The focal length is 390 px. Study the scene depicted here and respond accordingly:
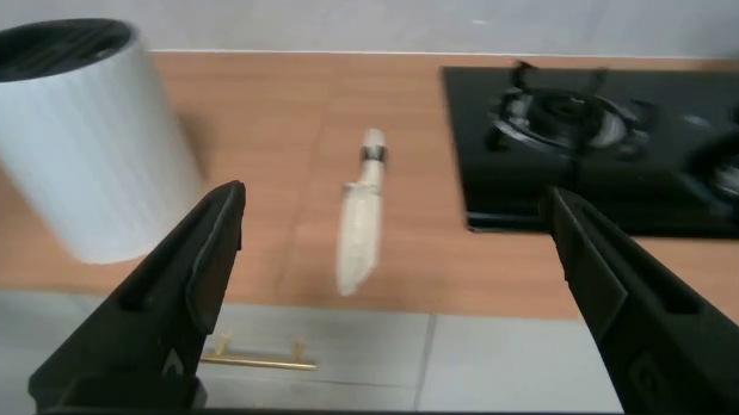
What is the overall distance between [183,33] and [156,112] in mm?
529

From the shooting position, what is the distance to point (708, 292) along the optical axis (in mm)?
390

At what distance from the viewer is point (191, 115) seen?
63.2 centimetres

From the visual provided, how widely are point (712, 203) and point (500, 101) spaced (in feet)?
1.029

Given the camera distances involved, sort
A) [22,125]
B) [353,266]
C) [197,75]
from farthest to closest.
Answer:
[197,75] → [353,266] → [22,125]

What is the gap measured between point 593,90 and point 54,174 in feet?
2.525

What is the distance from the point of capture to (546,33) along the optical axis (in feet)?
2.530

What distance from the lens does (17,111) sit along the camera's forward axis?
275mm

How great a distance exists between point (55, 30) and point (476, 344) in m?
0.538

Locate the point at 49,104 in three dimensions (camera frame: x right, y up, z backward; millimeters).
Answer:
(-238, 77, -284)

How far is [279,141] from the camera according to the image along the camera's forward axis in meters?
0.578

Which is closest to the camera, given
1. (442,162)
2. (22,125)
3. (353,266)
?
(22,125)

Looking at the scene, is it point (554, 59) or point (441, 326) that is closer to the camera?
point (441, 326)

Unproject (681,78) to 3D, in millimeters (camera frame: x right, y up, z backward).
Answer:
(574, 239, -716)

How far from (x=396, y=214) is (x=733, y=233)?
0.386m

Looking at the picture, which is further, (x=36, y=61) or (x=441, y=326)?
(x=441, y=326)

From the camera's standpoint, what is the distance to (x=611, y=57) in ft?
2.603

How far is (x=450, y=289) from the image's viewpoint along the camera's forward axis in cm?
39.3

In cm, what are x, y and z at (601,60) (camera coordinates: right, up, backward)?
(46.5, 29.7, -78.0)

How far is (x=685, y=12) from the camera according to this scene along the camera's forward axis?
0.739m

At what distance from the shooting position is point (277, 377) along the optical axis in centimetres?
56.0

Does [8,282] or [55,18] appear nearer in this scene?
[8,282]

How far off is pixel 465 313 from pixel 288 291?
0.573 ft
